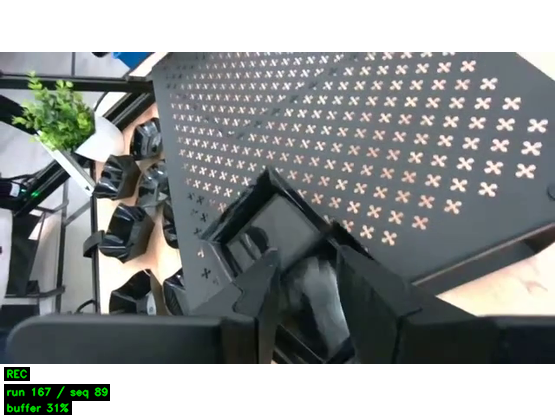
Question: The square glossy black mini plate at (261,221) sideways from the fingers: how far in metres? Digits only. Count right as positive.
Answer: -0.021

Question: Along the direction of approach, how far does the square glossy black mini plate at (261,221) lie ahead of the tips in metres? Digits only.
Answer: 0.062

